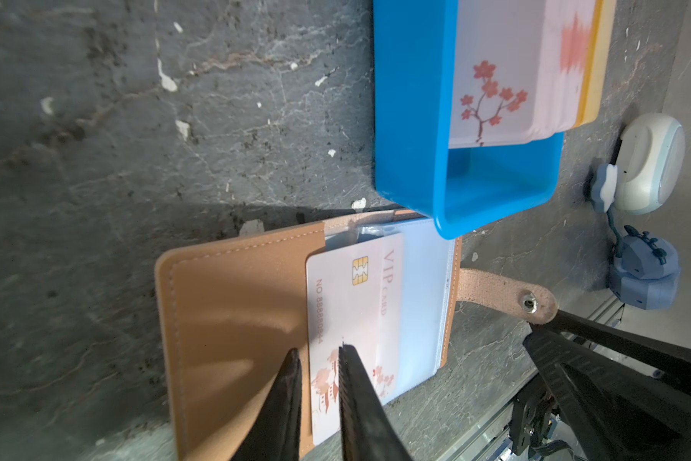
- Are the parallel jaws to the left of the card at <346, 281>?
- Yes.
- What 3D move in camera directions (left/right, up/down, forward/back) takes the card at <346, 281> to the position of the blue tray at <418, 47>?
- Right: 2.1 centimeters, then up: 7.7 centimeters, then back: 2.5 centimeters.
